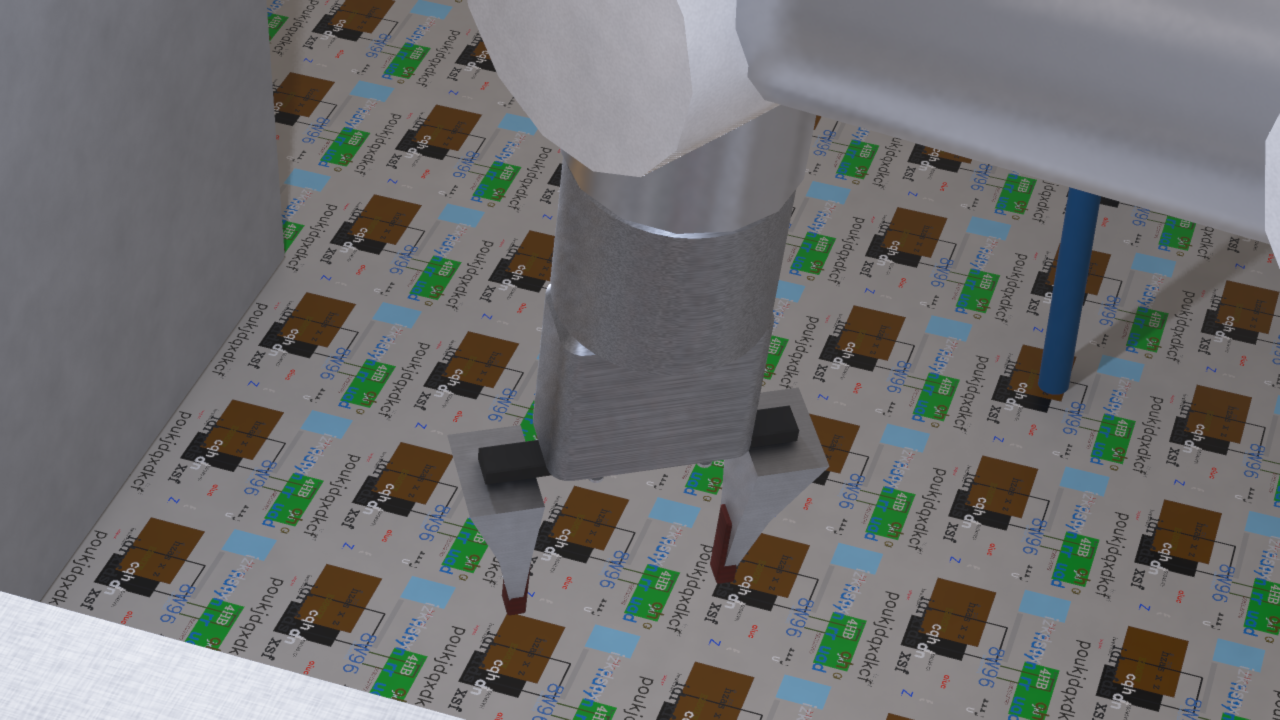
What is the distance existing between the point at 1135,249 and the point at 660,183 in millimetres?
2016

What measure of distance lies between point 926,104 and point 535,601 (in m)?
1.701

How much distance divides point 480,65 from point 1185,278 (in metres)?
0.762

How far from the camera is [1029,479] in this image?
7.955ft

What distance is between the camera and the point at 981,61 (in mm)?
600

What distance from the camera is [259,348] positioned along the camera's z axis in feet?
8.303

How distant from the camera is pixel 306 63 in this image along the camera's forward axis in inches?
113.35

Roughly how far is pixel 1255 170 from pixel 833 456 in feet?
6.203

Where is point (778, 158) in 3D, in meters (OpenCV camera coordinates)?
(0.036, -0.052, 0.723)

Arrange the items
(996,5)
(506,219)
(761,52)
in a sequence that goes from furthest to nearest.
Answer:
1. (506,219)
2. (761,52)
3. (996,5)

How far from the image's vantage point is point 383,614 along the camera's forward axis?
227.9cm

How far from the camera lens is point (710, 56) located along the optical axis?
2.141 ft

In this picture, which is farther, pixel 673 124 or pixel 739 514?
pixel 739 514

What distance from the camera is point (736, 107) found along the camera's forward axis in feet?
2.209

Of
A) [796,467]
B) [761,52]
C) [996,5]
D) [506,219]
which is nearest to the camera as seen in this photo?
[996,5]

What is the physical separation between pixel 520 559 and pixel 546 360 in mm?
80

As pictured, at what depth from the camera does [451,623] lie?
2273 mm

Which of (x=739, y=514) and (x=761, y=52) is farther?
(x=739, y=514)

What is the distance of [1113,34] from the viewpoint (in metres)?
0.574

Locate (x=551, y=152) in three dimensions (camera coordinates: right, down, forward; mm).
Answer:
(-88, -207, 2772)

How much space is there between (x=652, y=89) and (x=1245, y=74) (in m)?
0.163

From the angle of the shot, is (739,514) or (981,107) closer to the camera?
(981,107)

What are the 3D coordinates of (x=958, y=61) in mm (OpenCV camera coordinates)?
(69, -65, 605)
